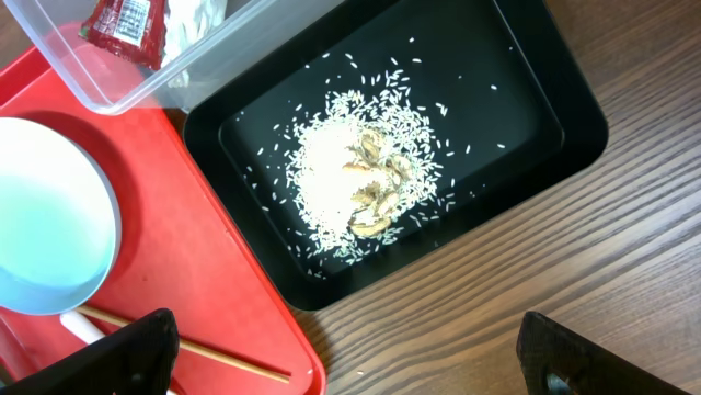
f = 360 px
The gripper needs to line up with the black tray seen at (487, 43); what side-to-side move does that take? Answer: right 10.6 cm
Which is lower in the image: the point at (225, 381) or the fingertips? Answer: the point at (225, 381)
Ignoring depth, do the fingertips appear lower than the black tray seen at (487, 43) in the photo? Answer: yes
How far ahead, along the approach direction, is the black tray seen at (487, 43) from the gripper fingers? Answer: 22.4 cm
